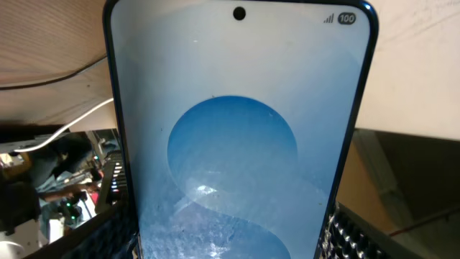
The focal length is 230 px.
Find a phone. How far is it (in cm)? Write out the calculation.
Location: (238, 73)
Endpoints: (119, 128), (352, 129)
Span in the image = sqrt((352 - 119)^2 + (129 - 128)^2) = 233 px
Actual span ≈ 7.5 cm
Distance from the camera = focal length * actual span / span in the image = 230 * 7.5 / 233 = 7.4 cm
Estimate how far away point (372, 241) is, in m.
0.066
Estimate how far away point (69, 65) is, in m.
0.319
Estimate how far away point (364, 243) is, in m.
0.069
